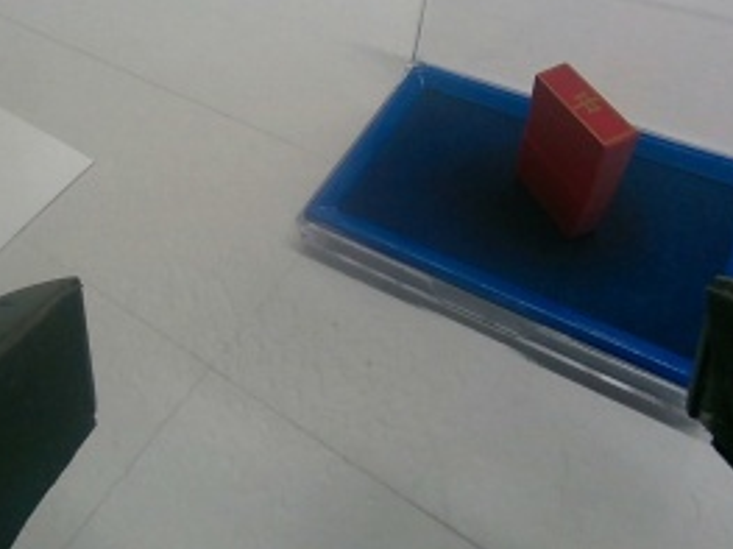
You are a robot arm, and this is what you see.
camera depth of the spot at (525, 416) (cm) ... 18.2
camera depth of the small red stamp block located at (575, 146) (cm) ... 17.2
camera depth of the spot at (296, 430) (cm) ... 18.4
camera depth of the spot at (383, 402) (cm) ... 18.7
